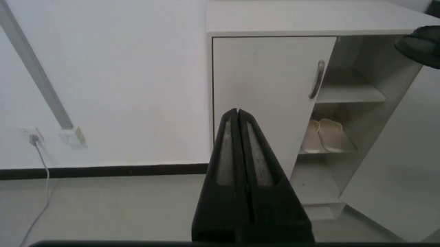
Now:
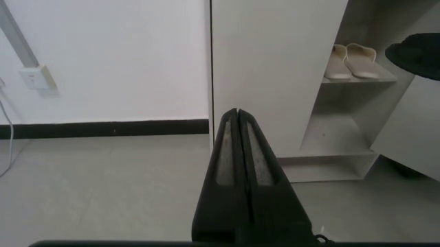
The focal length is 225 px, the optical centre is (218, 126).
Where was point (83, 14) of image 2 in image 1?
[112, 93]
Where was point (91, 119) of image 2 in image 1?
[112, 163]
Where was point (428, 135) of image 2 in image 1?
[378, 197]
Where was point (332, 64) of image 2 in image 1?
[308, 138]
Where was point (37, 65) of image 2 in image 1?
[72, 127]
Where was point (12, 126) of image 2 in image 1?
[47, 169]
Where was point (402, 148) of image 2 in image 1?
[361, 203]
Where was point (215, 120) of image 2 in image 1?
hidden
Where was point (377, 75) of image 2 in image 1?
[341, 150]
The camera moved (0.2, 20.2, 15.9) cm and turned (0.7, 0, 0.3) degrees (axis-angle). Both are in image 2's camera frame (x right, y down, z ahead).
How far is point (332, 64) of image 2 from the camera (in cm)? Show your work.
Same point in image 1: (308, 138)
Lens distortion: small
Corrected for the turn = (308, 138) rotated by (-0.7, 0, -0.3) degrees = (308, 140)
Shift in y = 140 - 64 = 76 px
Pixels from centre = 140 - 126 = 14 px
Depth = (focal length * move down - pixels from centre * move ahead) / shift = (225 * 20.2 - 14 * 15.9) / 76 = (4545 - 222.6) / 76 = 4322.4 / 76 = 56.9 cm
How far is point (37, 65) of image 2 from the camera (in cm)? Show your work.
Same point in image 1: (72, 127)
Lens distortion: small
Corrected for the turn = (72, 127) rotated by (-0.7, 0, -0.3) degrees = (72, 131)
Shift in y = 131 - 65 = 66 px
Pixels from centre = 131 - 126 = 5 px
Depth = (focal length * move down - pixels from centre * move ahead) / shift = (225 * 20.2 - 5 * 15.9) / 66 = (4545 - 79.5) / 66 = 4465.5 / 66 = 67.7 cm
